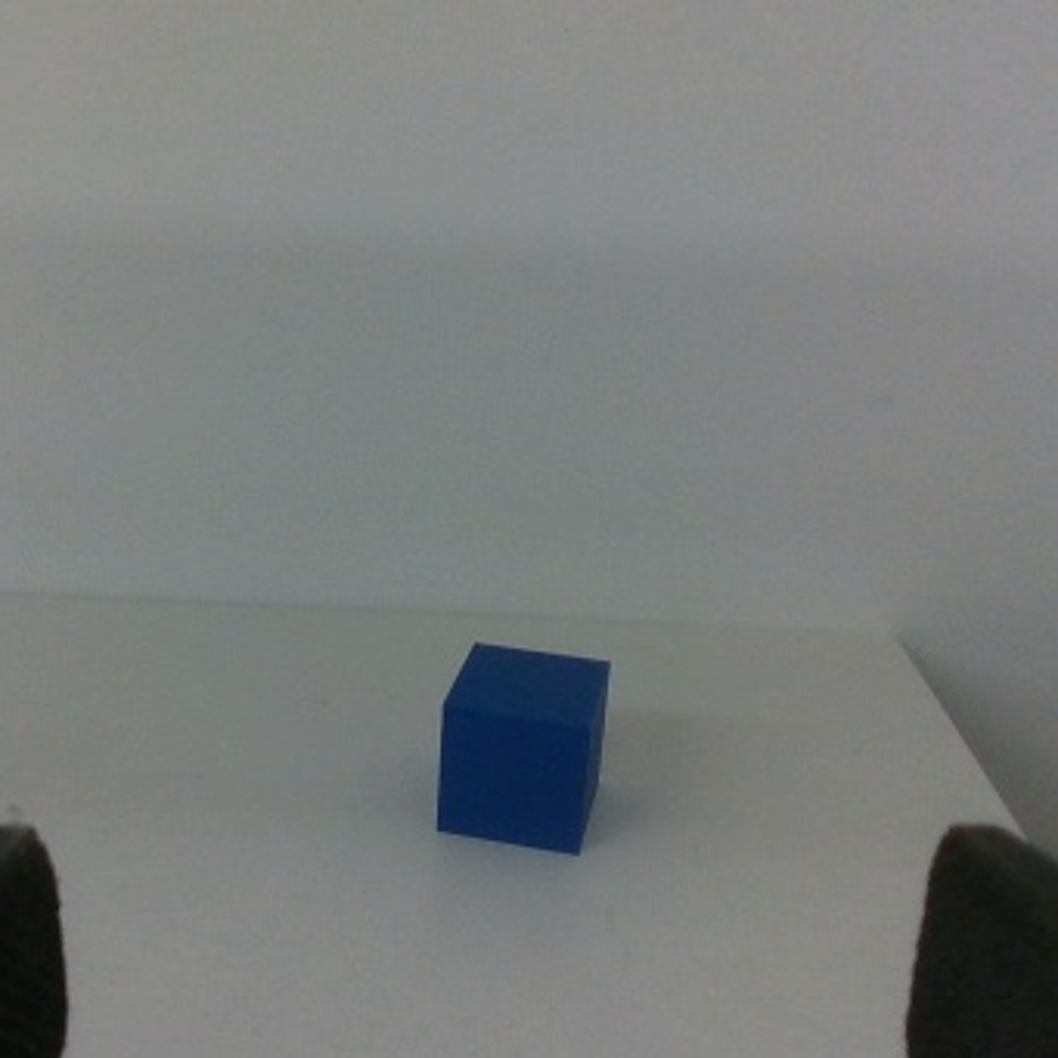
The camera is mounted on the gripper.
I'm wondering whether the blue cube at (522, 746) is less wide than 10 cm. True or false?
True.

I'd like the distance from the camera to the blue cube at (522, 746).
Approximately 46.0 cm.

